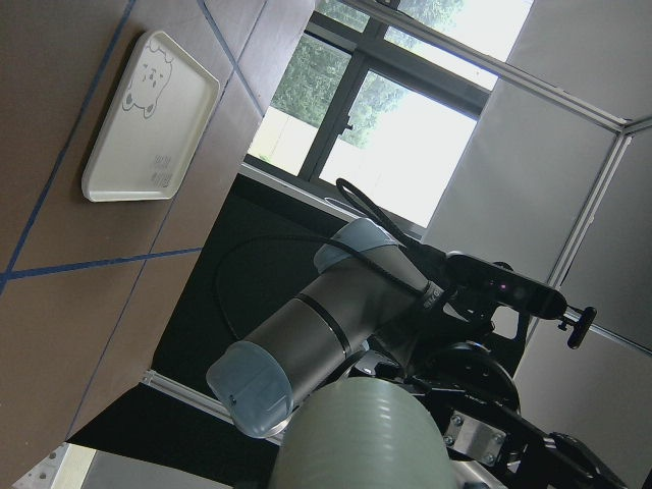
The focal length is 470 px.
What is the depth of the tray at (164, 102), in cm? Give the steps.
Actual size ≈ 22.2 cm
Edge pixels: (123, 199), (185, 52)
Size in pixels = √((185 - 123)² + (199 - 52)²) = 160 px
Distance = focal length · actual size / size in pixels = 470 · 22.2 / 160 = 65.2 cm
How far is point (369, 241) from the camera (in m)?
0.466
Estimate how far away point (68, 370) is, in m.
0.781
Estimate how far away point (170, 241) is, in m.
0.997
